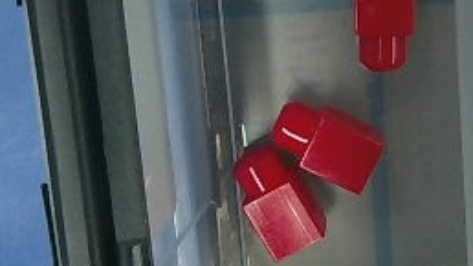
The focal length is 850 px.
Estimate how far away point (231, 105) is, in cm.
47.2
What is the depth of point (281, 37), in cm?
46.6
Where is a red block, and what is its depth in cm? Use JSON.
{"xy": [283, 210], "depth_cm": 44.7}
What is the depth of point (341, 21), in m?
0.465
